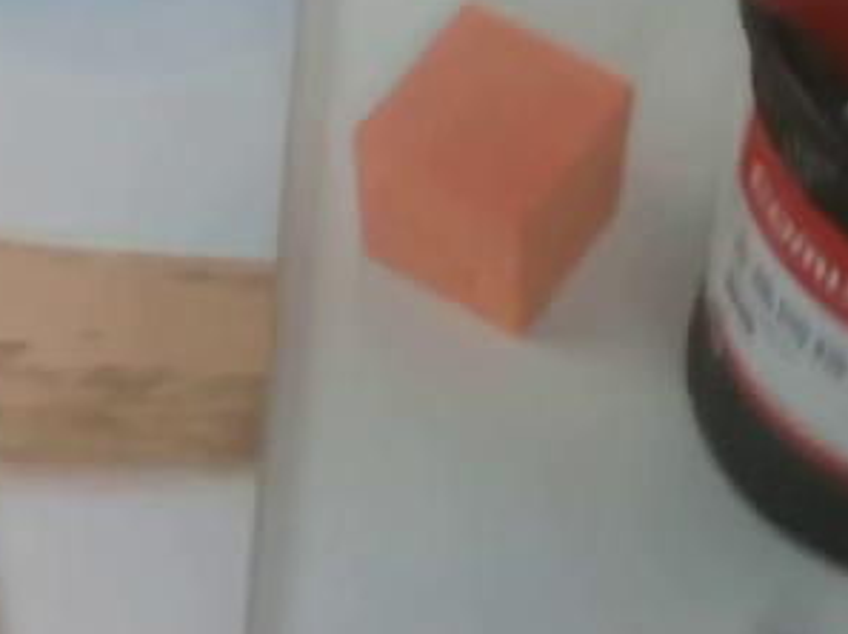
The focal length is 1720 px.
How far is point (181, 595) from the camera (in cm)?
29.1
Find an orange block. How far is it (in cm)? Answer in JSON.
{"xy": [489, 155], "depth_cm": 29.9}
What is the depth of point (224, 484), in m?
0.302
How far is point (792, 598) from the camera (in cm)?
28.9
